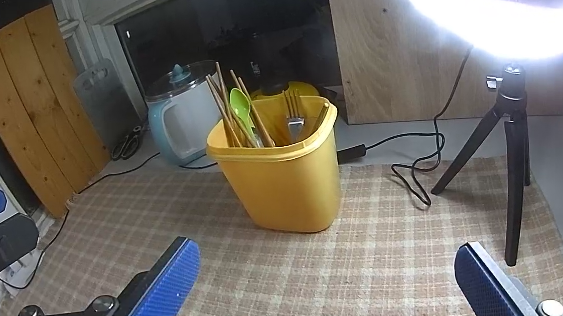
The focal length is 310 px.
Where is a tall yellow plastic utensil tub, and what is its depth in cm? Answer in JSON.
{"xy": [287, 187], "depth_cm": 32.8}
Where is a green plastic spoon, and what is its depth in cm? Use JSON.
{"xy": [240, 103], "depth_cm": 38.7}
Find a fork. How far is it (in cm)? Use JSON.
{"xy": [295, 119], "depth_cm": 39.1}
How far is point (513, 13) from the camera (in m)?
0.201
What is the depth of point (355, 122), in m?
0.577
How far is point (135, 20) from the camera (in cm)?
64.0
